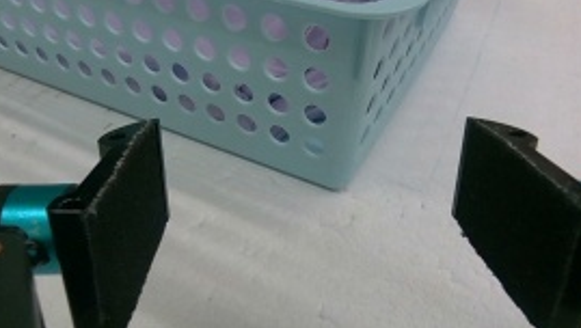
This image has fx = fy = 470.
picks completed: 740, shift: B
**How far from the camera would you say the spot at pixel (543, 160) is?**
About 88 millimetres from the camera.

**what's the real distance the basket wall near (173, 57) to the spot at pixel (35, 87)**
It comes to 111 millimetres.

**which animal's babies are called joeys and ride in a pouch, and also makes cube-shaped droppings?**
That's the wombat.

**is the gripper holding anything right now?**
No, the jaws are open with nothing between them.

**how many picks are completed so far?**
740 picks are completed.

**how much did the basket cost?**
I can't tell the price from the photo.

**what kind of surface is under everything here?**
a white, slightly rough flat surface

